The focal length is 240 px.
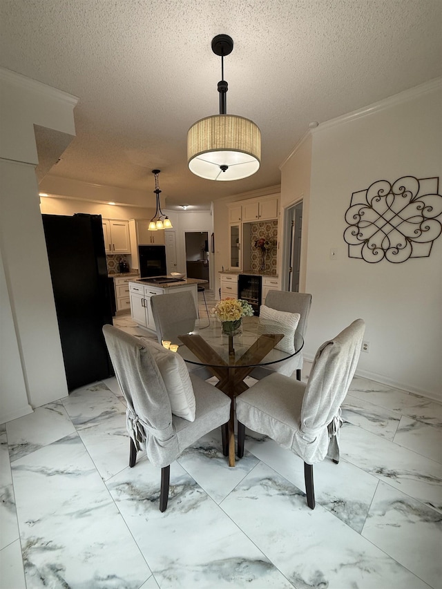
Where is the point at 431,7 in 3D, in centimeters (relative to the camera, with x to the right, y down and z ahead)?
(115, -157, 131)

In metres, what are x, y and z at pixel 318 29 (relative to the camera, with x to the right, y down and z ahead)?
(0.58, -1.58, 1.43)

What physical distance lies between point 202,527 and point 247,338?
1161 millimetres

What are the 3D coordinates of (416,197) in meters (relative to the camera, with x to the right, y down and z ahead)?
(1.71, -0.85, 2.09)

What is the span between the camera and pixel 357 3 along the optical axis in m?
1.28

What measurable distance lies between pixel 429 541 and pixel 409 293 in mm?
1792

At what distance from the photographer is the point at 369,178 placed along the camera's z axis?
7.65 feet

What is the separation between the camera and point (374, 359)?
2.52 m

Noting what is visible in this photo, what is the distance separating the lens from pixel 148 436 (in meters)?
1.27

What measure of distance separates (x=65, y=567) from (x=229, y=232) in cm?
561

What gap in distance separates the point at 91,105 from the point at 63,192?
8.50ft

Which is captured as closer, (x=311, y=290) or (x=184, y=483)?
(x=184, y=483)

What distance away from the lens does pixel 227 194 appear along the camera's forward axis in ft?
18.8

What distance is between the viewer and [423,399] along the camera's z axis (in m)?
2.21

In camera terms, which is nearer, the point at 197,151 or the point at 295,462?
the point at 197,151

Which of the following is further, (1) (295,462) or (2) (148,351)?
(1) (295,462)

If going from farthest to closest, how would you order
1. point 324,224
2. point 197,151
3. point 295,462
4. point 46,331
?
point 324,224 > point 46,331 > point 295,462 > point 197,151

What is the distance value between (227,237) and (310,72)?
4.30 m

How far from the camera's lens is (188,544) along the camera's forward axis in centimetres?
114

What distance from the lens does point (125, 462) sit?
5.27 feet

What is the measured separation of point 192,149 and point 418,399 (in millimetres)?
2813

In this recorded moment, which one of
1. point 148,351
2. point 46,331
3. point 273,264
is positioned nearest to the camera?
point 148,351

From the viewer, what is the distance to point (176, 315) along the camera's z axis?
2408 millimetres
